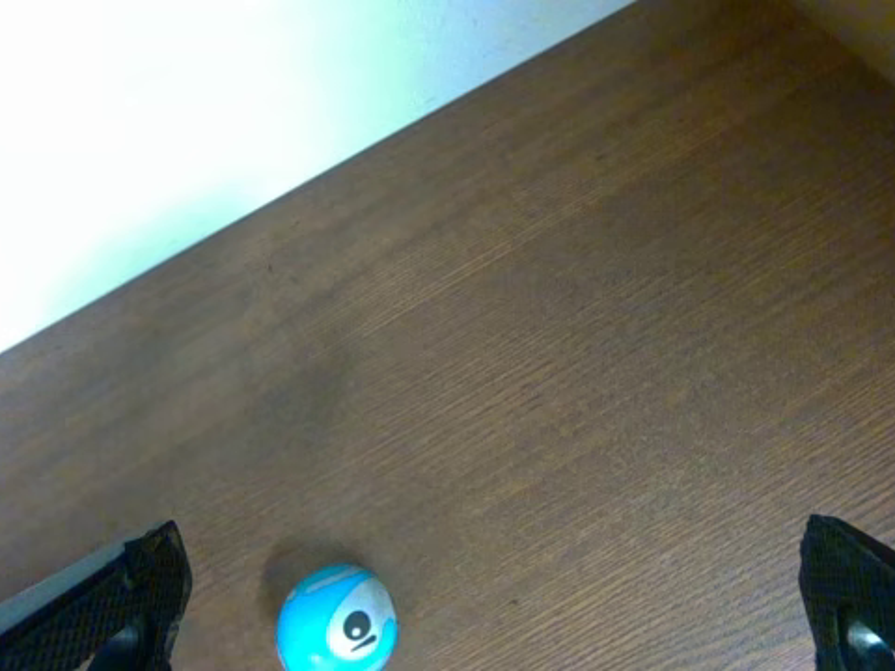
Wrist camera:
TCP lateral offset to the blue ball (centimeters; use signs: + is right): -6.5
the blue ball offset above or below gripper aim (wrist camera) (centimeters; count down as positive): +17.0
